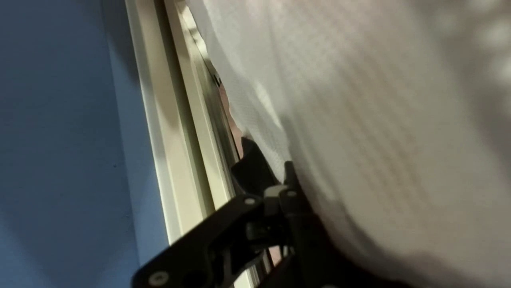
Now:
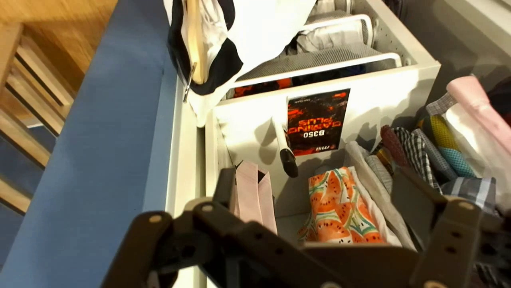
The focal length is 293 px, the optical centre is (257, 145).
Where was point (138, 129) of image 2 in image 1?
[85, 50]
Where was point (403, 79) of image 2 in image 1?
out of view
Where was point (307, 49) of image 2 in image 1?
out of view
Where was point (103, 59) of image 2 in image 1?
out of view
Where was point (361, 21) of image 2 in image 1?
out of view
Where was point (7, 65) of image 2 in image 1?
out of view
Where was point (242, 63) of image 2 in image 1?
out of view
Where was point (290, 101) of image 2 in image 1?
out of view
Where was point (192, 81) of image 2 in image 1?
out of view
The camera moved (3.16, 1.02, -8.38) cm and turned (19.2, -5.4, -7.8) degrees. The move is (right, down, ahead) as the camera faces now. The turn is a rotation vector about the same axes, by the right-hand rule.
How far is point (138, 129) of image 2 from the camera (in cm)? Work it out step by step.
In image 1: (85, 50)
Lens distortion: small
With the camera's turn undone = (85, 50) rotated by (-19.2, 5.4, 7.8) degrees = (135, 135)
Disparity in y = 135 - 129 = 6 px, too small to triangulate
Depth ≈ 35.8 cm
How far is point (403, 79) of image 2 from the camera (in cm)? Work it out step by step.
In image 1: out of view, so can't triangulate
Depth ≈ 64.0 cm
